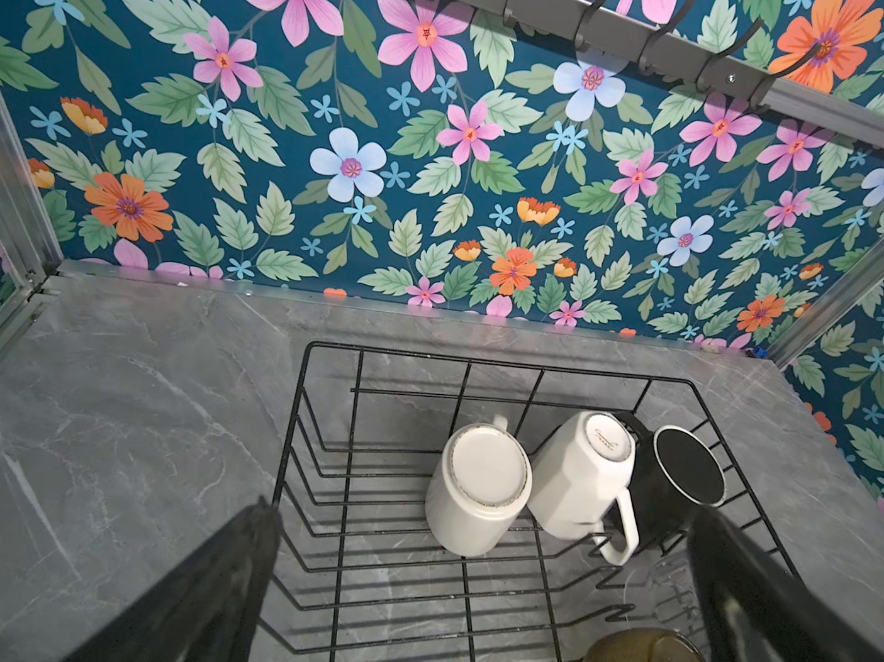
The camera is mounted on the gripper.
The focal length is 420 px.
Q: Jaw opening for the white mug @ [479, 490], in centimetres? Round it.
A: 8 centimetres
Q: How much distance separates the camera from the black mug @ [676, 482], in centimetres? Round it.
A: 39 centimetres
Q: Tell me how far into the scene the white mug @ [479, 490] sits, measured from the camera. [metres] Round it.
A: 0.35 metres
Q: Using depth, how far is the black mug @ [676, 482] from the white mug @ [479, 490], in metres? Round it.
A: 0.19 metres
